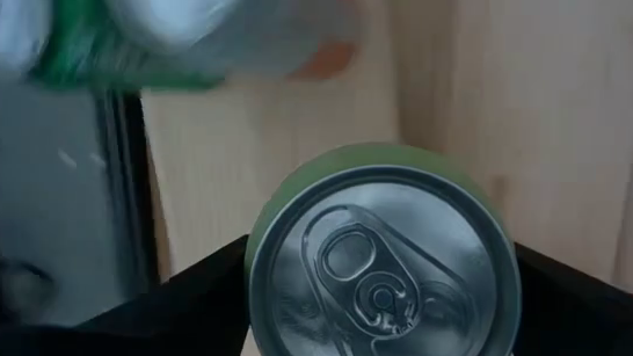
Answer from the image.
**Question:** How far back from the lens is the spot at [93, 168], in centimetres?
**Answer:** Roughly 35.1 centimetres from the viewpoint.

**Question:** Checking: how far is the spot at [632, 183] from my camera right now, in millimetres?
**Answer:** Its depth is about 220 millimetres.

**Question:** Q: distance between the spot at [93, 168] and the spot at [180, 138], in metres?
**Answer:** Approximately 0.124 metres.

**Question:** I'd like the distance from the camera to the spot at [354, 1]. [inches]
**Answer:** Estimated at 8.5 inches.

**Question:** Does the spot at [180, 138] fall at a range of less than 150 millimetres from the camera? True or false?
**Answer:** False.

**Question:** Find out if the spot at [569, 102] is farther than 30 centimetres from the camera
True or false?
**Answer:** False.

